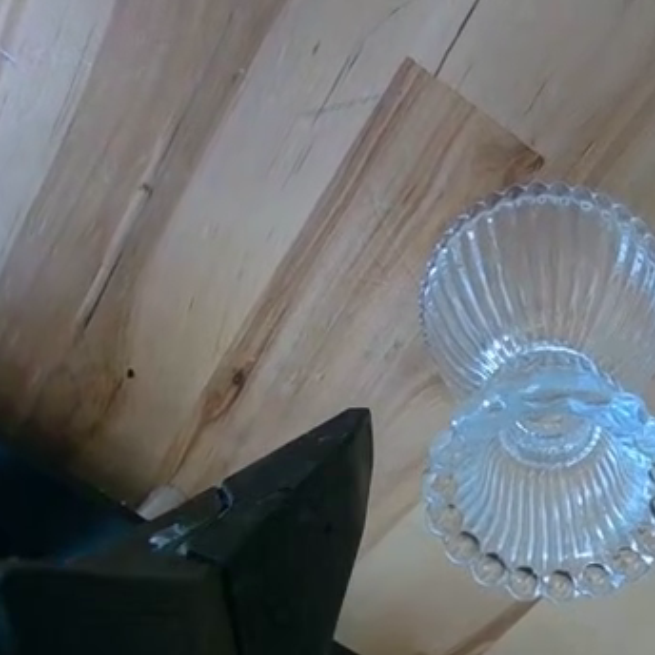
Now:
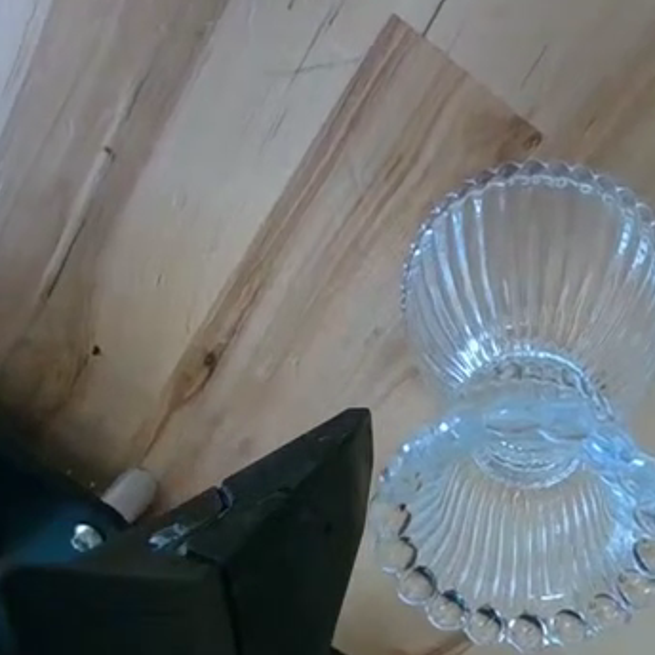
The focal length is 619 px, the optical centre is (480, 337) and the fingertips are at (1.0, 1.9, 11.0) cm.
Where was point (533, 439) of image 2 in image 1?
[558, 417]
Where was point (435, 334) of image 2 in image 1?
[458, 337]
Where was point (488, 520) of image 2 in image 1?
[521, 494]
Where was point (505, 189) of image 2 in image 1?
[514, 208]
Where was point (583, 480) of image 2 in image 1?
[599, 455]
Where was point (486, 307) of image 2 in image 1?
[505, 312]
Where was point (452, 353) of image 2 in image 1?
[475, 353]
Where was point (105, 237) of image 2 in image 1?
[141, 267]
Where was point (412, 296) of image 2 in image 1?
[432, 307]
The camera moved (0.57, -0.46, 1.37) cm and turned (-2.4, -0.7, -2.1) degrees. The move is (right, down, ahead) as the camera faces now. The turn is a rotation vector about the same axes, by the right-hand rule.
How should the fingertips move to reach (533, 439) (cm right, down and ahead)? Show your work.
Same point in image 1: (558, 417)
Lens distortion: small
Without the rotation = (558, 417) rotated by (2.4, 0.7, 2.1) degrees = (563, 394)
Parallax in y = 394 - 439 = -45 px
Pixels from centre = 394 - 337 = 57 px
Depth = (focal length * move down - pixels from centre * move ahead) / parallax = (619 * (-0.46) - 57 * 1.37) / (-45) = (-284.74 - 78.09) / (-45) = -362.83 / (-45) = 8.1 cm
Right of the camera = (x - centre x) * depth / focal length = (533 - 480) * 8.1 / 619 = 0.7 cm
Down from the camera = (y - centre y) * depth / focal length = (439 - 337) * 8.1 / 619 = 1.3 cm
From the fingertips = (right, down, depth) - fingertips = (0.7, 1.3, 8.1) - (1.0, 1.9, 11.0) = (-0.3, -0.6, -2.9) cm
If I closed now, would that point be between the fingertips? maybe
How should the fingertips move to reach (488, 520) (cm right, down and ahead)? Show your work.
Same point in image 1: (521, 494)
Lens distortion: small
Without the rotation = (521, 494) rotated by (2.4, 0.7, 2.1) degrees = (523, 468)
Parallax in y = 468 - 520 = -52 px
Pixels from centre = 468 - 337 = 131 px
Depth = (focal length * move down - pixels from centre * move ahead) / parallax = (619 * (-0.46) - 131 * 1.37) / (-52) = (-284.74 - 179.47) / (-52) = -464.21 / (-52) = 8.9 cm
Right of the camera = (x - centre x) * depth / focal length = (488 - 480) * 8.9 / 619 = 0.1 cm
Down from the camera = (y - centre y) * depth / focal length = (520 - 337) * 8.9 / 619 = 2.6 cm
From the fingertips = (right, down, depth) - fingertips = (0.1, 2.6, 8.9) - (1.0, 1.9, 11.0) = (-0.9, 0.7, -2.1) cm
If I closed now, would that point be between the fingertips? yes
